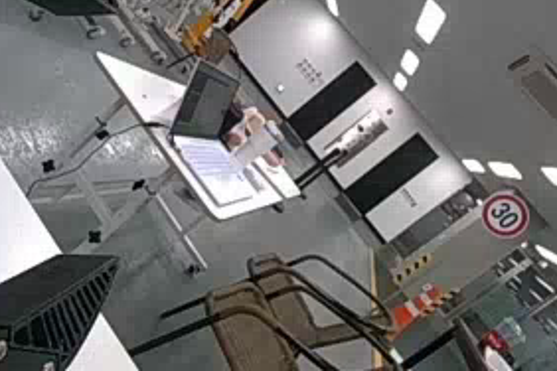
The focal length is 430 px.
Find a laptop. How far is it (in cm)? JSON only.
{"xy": [208, 79], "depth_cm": 127.8}
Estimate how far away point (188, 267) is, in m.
2.265
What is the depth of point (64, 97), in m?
2.454
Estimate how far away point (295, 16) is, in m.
8.750
